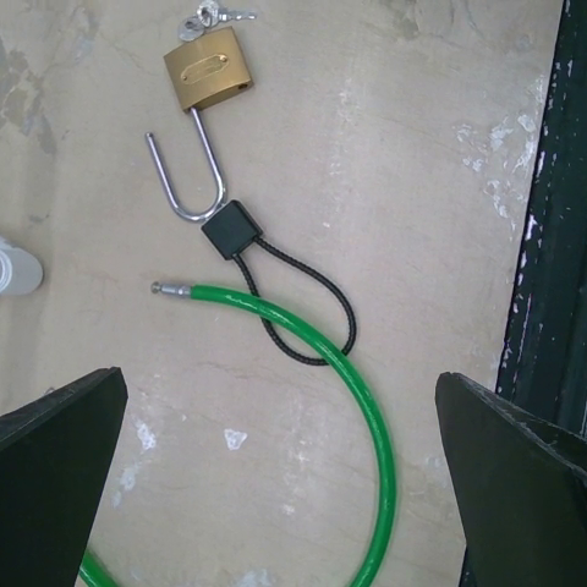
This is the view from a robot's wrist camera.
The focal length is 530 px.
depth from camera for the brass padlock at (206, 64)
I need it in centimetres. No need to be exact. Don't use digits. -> Thirty-eight centimetres
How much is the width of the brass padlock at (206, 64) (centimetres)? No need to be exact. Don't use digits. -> Five centimetres
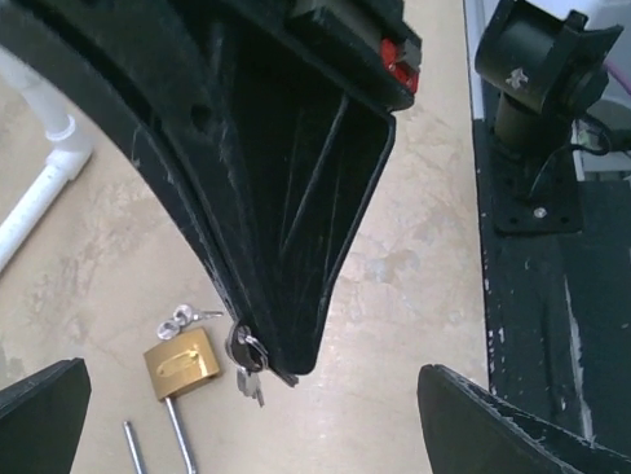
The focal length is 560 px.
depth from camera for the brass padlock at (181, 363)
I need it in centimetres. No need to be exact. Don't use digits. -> Forty-six centimetres
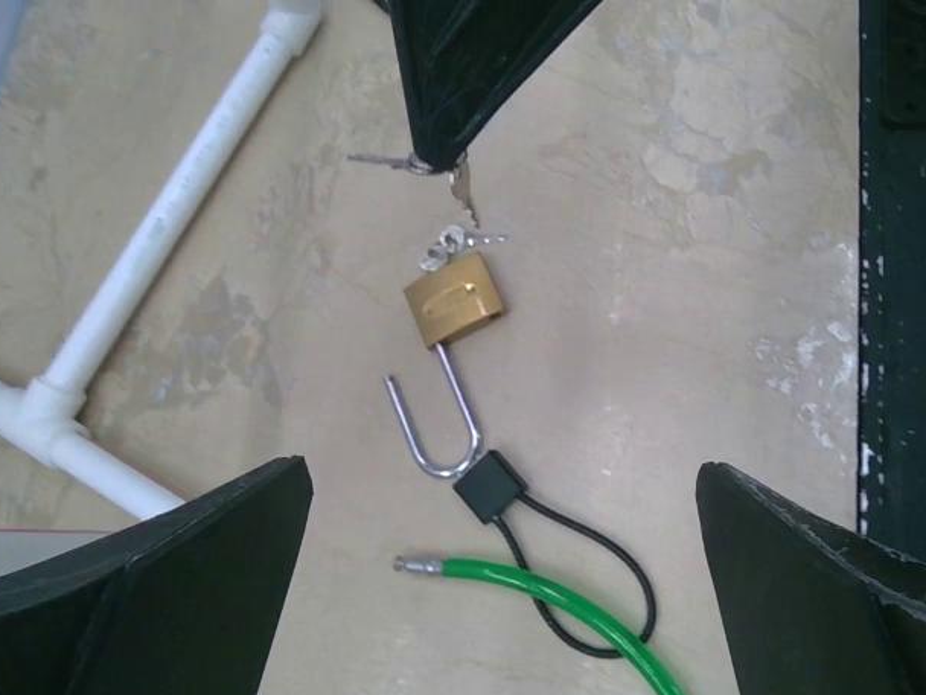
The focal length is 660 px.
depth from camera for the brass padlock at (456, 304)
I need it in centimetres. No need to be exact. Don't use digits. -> Forty-two centimetres
